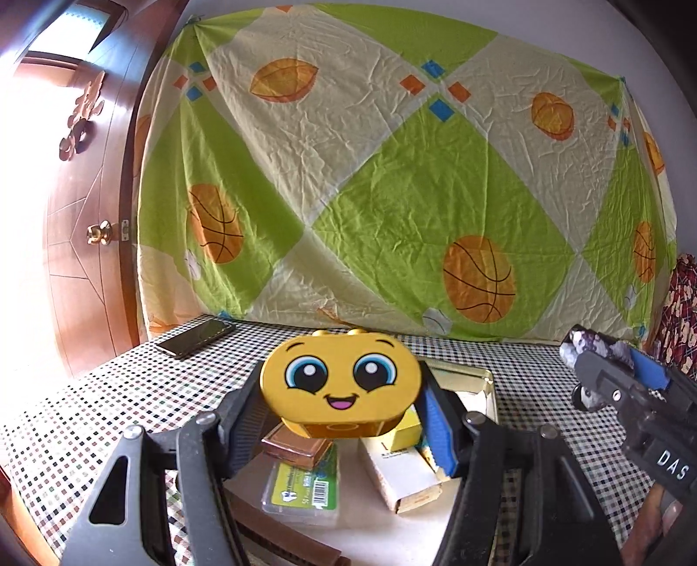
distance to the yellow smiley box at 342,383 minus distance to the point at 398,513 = -0.05 metres.
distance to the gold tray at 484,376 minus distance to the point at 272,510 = 0.14 metres.
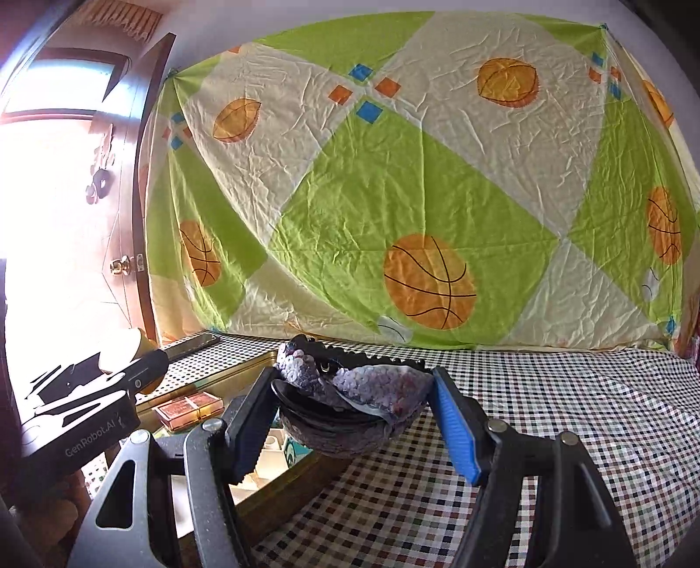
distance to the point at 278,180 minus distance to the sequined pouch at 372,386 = 0.36 metres.
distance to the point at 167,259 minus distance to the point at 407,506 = 0.44 metres.
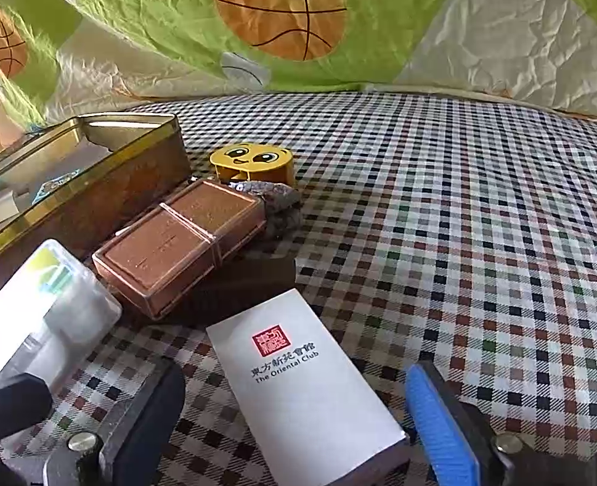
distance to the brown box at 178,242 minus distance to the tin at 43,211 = -0.04 metres.
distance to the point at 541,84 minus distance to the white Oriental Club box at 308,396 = 0.24 metres.
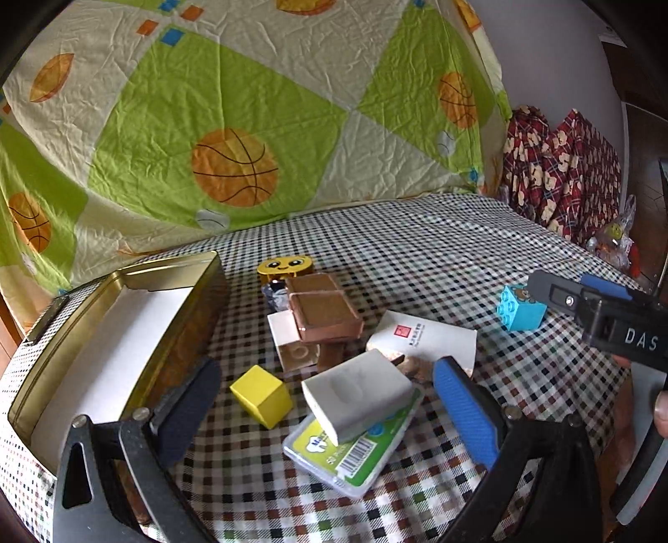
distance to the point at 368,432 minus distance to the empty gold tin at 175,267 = -0.17 metres.
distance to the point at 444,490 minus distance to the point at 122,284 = -0.20 metres.
